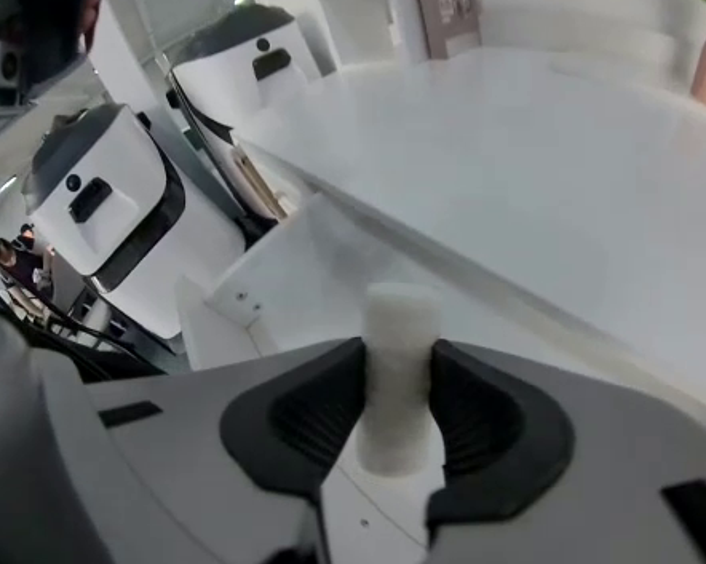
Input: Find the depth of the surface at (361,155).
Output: 23.4 cm.
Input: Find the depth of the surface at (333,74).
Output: 53.9 cm.
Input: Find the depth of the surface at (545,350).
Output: 17.9 cm.
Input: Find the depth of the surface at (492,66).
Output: 26.5 cm.
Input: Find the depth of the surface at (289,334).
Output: 31.2 cm.
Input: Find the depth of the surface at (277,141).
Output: 35.5 cm.
